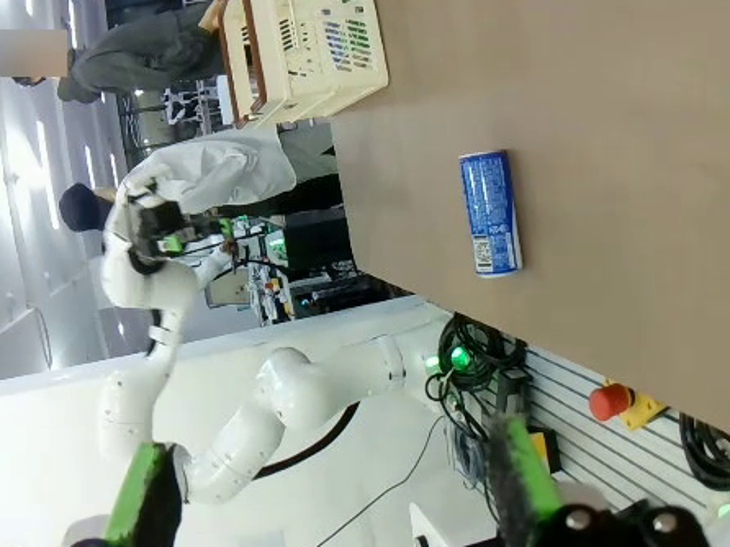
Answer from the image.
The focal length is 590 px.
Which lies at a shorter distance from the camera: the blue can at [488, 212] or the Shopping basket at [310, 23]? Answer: blue can
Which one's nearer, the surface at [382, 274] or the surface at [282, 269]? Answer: surface at [382, 274]
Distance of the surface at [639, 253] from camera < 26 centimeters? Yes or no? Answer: no
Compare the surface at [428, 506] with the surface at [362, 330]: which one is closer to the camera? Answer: surface at [428, 506]
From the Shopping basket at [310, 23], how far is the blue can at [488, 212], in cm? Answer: 44.2
